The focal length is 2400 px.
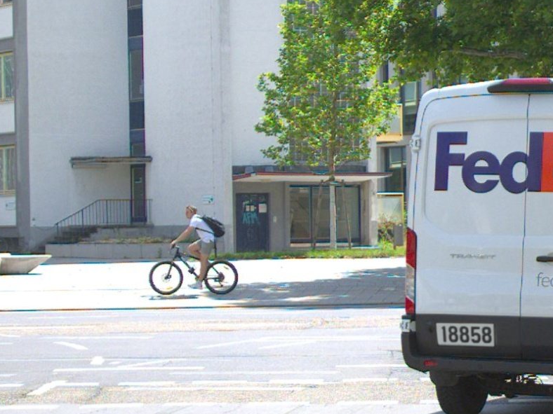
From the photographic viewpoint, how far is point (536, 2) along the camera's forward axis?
49.3m

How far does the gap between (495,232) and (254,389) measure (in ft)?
15.5

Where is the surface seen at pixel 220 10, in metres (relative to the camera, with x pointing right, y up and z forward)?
(-1.82, 6.43, 79.28)

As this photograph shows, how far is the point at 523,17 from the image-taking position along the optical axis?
4952cm

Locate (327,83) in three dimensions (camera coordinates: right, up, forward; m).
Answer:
(1.39, 3.37, 65.88)

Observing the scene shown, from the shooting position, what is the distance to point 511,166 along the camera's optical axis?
17034 mm

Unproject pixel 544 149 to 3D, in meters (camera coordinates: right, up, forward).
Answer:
(1.89, 0.40, 16.86)

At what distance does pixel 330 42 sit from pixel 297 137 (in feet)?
48.8

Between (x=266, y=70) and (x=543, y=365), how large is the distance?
6225 cm

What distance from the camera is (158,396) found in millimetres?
20655

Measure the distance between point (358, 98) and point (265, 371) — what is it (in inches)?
1679

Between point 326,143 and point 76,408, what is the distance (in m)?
46.4

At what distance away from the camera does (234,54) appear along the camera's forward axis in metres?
78.5

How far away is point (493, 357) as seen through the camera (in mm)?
16926

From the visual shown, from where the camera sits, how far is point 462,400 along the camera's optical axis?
58.9 feet

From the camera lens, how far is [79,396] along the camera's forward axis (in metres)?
20.9

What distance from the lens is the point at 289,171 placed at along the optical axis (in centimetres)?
7721
